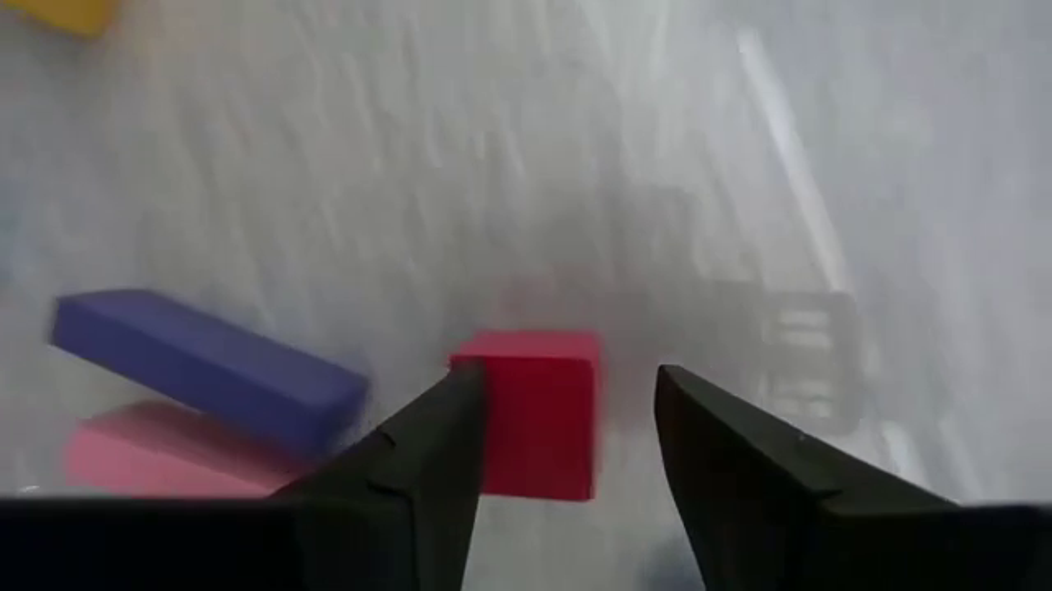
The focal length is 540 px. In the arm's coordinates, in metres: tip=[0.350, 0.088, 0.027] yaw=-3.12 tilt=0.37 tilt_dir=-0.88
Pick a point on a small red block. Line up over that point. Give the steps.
Small red block: pixel (543, 363)
Where the gripper would land: (577, 385)
Error right in the image ~ -0.006 m
Error up in the image ~ 0.005 m
Image right, in the arm's axes = (cos(yaw), sin(yaw)) = (cos(-3.12), sin(-3.12)) = (-1.000, -0.022)
Image up, in the arm's axes = (-sin(yaw), cos(yaw)) = (0.022, -1.000)
Move = error right * image right + error up * image up = -0.006 * (-1.000, -0.022) + 0.005 * (0.022, -1.000) = (0.006, -0.005) m
New position = tip + move = (0.350, 0.088) + (0.006, -0.005) = (0.356, 0.083) m
Length of the move = sqrt(0.006**2 + (-0.005)**2) = 0.008 m
Lined up to begin with (within 0.02 m)? 0.008 < 0.02, so yes
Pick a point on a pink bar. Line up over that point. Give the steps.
Pink bar: pixel (152, 450)
Where the gripper would land: (577, 385)
Error right in the image ~ -0.109 m
Error up in the image ~ -0.023 m
Image right, in the arm's axes = (cos(yaw), sin(yaw)) = (cos(-3.12), sin(-3.12)) = (-1.000, -0.022)
Image up, in the arm's axes = (-sin(yaw), cos(yaw)) = (0.022, -1.000)
Move = error right * image right + error up * image up = -0.109 * (-1.000, -0.022) + (-0.023) * (0.022, -1.000) = (0.108, 0.025) m
New position = tip + move = (0.350, 0.088) + (0.108, 0.025) = (0.458, 0.113) m
Length of the move = sqrt(0.108**2 + 0.025**2) = 0.111 m
Lined up to begin with (within 0.02 m)? 0.111 >= 0.02, so no
